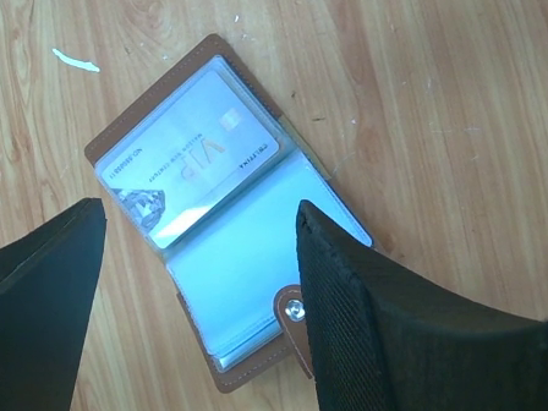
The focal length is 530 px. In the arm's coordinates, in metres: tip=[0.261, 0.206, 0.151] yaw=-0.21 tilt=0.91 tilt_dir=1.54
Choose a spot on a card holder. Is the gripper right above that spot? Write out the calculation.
Card holder: at (244, 180)
Spot straight below the gripper: (261, 188)
Gap right in the image ≈ -0.009 m
Gap up in the image ≈ 0.004 m
Image right, in the arm's axes = (cos(yaw), sin(yaw)) = (cos(-0.21), sin(-0.21)) = (0.978, -0.208)
Image up, in the arm's axes = (-sin(yaw), cos(yaw)) = (0.208, 0.978)
Move = gap right * image right + gap up * image up = -0.009 * (0.978, -0.208) + 0.004 * (0.208, 0.978) = (-0.008, 0.006) m
New position = tip + move = (0.261, 0.206) + (-0.008, 0.006) = (0.253, 0.212) m
Length of the move = sqrt((-0.008)^2 + 0.006^2) = 0.010 m
Lined up (within 0.02 m)? 0.010 < 0.02, so yes
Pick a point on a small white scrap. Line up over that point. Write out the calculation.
Small white scrap: at (77, 64)
Spot straight below the gripper: (261, 188)
Gap right in the image ≈ -0.110 m
Gap up in the image ≈ 0.072 m
Image right, in the arm's axes = (cos(yaw), sin(yaw)) = (cos(-0.21), sin(-0.21)) = (0.978, -0.208)
Image up, in the arm's axes = (-sin(yaw), cos(yaw)) = (0.208, 0.978)
Move = gap right * image right + gap up * image up = -0.110 * (0.978, -0.208) + 0.072 * (0.208, 0.978) = (-0.093, 0.093) m
New position = tip + move = (0.261, 0.206) + (-0.093, 0.093) = (0.168, 0.299) m
Length of the move = sqrt((-0.093)^2 + 0.093^2) = 0.132 m
Lined up already (within 0.02 m)? 0.132 >= 0.02, so no
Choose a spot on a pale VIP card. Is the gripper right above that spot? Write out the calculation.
Pale VIP card: at (203, 146)
Spot straight below the gripper: (261, 188)
Gap right in the image ≈ -0.029 m
Gap up in the image ≈ 0.022 m
Image right, in the arm's axes = (cos(yaw), sin(yaw)) = (cos(-0.21), sin(-0.21)) = (0.978, -0.208)
Image up, in the arm's axes = (-sin(yaw), cos(yaw)) = (0.208, 0.978)
Move = gap right * image right + gap up * image up = -0.029 * (0.978, -0.208) + 0.022 * (0.208, 0.978) = (-0.024, 0.028) m
New position = tip + move = (0.261, 0.206) + (-0.024, 0.028) = (0.237, 0.234) m
Length of the move = sqrt((-0.024)^2 + 0.028^2) = 0.037 m
Lined up (within 0.02 m)? 0.037 >= 0.02, so no
